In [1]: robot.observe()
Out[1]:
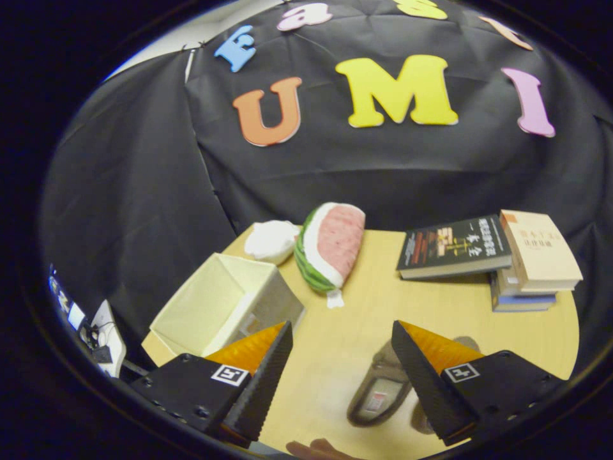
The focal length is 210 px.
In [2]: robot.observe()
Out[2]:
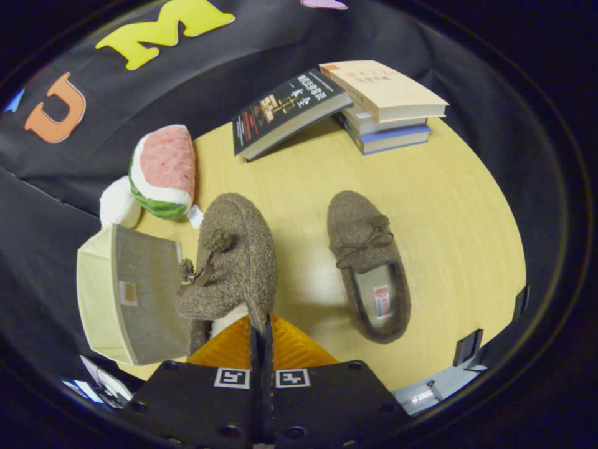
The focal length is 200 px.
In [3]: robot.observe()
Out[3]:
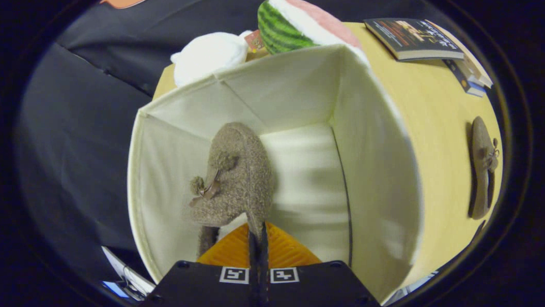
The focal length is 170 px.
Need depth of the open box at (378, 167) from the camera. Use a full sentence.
The range from the camera to the open box at (378, 167) is 10.0 centimeters.

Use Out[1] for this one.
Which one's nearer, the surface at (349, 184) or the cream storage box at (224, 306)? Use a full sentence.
From the camera's viewpoint, the closer of the surface at (349, 184) and the cream storage box at (224, 306) is the cream storage box at (224, 306).

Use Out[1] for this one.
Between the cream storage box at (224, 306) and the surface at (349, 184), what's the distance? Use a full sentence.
The cream storage box at (224, 306) and the surface at (349, 184) sit about 61.2 centimeters from each other.

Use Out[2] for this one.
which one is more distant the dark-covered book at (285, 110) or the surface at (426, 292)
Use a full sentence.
Comparing the dark-covered book at (285, 110) with the surface at (426, 292), the object at greater depth is the dark-covered book at (285, 110).

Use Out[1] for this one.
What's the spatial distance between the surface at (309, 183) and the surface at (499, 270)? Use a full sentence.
The direct distance between the surface at (309, 183) and the surface at (499, 270) works out to 71.7 centimeters.

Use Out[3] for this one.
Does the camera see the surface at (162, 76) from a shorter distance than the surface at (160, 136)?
nope

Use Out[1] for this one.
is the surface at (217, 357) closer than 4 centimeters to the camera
nope

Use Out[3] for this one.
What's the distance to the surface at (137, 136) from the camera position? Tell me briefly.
The surface at (137, 136) is at a depth of 11.9 centimeters.

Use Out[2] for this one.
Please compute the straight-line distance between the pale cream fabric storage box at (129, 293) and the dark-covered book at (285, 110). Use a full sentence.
The segment joining the pale cream fabric storage box at (129, 293) and the dark-covered book at (285, 110) has a length of 45.8 centimeters.

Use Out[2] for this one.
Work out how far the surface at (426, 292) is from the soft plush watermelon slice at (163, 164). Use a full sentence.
The surface at (426, 292) and the soft plush watermelon slice at (163, 164) sit about 53.8 centimeters from each other.

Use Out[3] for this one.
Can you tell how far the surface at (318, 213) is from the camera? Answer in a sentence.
The distance between the camera and the surface at (318, 213) comes out to 21.2 centimeters.

